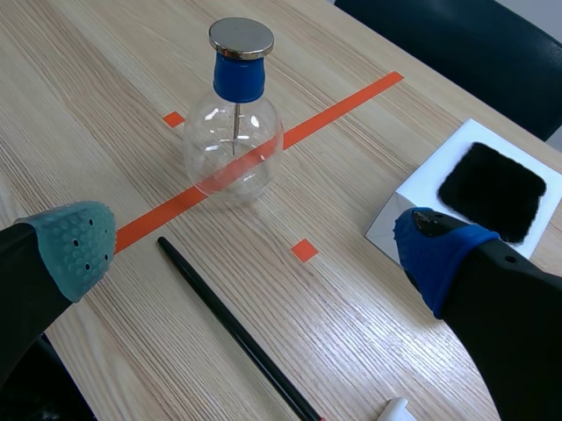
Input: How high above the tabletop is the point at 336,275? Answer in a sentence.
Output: Relative to the tabletop, the height of the point at 336,275 is 0mm.
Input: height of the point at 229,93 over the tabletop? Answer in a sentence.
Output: The point at 229,93 is 119mm above the tabletop.
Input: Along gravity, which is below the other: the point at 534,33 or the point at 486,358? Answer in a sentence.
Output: The one that's lower is the point at 534,33.
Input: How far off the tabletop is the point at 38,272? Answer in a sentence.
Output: Measured up from the tabletop, the point at 38,272 is at 208mm.
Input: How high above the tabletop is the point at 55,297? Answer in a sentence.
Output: The point at 55,297 is 200mm above the tabletop.
